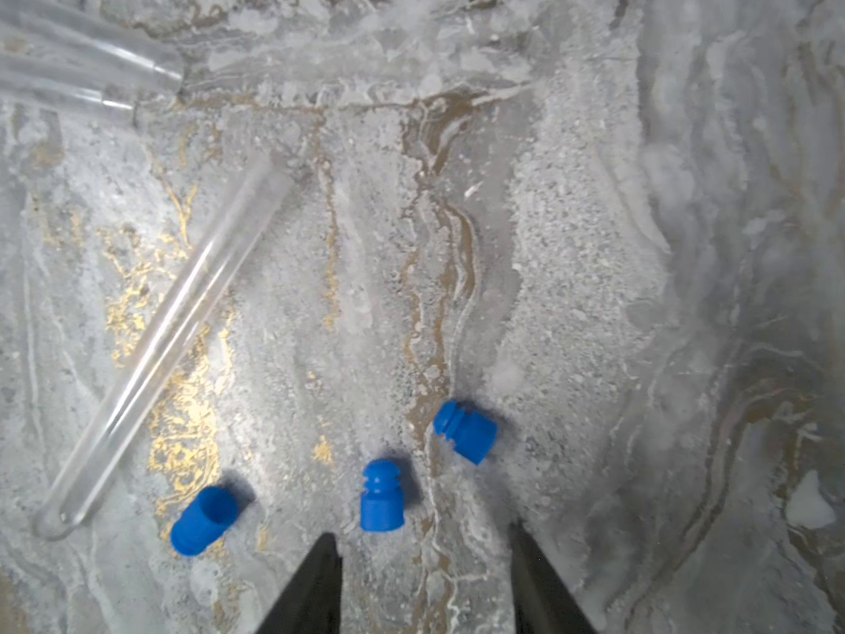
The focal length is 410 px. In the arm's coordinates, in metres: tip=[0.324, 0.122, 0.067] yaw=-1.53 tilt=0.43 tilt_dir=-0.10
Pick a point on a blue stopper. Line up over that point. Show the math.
Blue stopper: pixel (382, 496)
Where the gripper would land: (421, 464)
Gap right in the image ~ -0.014 m
Gap up in the image ~ -0.005 m
Image right, in the arm's axes = (cos(yaw), sin(yaw)) = (cos(-1.53), sin(-1.53)) = (0.041, -0.999)
Image up, in the arm's axes = (-sin(yaw), cos(yaw)) = (0.999, 0.041)
Move = gap right * image right + gap up * image up = -0.014 * (0.041, -0.999) + (-0.005) * (0.999, 0.041) = (-0.006, 0.014) m
Target = tip + move = (0.324, 0.122) + (-0.006, 0.014) = (0.318, 0.136) m
Length of the move = sqrt((-0.006)**2 + 0.014**2) = 0.015 m
Already lined up (within 0.02 m)? 0.015 < 0.02, so yes
